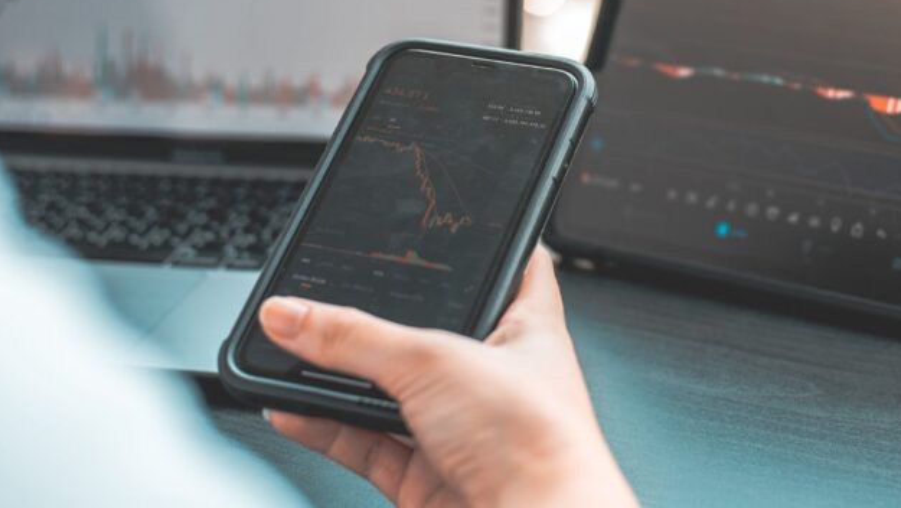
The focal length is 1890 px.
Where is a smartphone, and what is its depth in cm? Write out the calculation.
Pixel: (417, 209)
Opposite edges: (264, 404), (541, 55)
Size in pixels = sqrt((541 - 264)^2 + (404 - 55)^2) = 446 px
True size: about 16.2 cm
Distance from the camera = focal length * true size / size in pixels = 1890 * 16.2 / 446 = 68.7 cm
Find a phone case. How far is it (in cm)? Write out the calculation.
Pixel: (503, 276)
Opposite edges: (261, 403), (574, 64)
Size in pixels = sqrt((574 - 261)^2 + (403 - 64)^2) = 461 px
True size: about 16.1 cm
Distance from the camera = focal length * true size / size in pixels = 1890 * 16.1 / 461 = 66.0 cm
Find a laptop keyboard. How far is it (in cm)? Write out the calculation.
Pixel: (159, 214)
Opposite edges: (20, 202), (286, 222)
Size in pixels = sqrt((286 - 20)^2 + (222 - 202)^2) = 267 px
True size: about 12.6 cm
Distance from the camera = focal length * true size / size in pixels = 1890 * 12.6 / 267 = 89.2 cm
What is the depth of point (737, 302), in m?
0.793
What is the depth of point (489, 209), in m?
0.680
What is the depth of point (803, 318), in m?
0.778
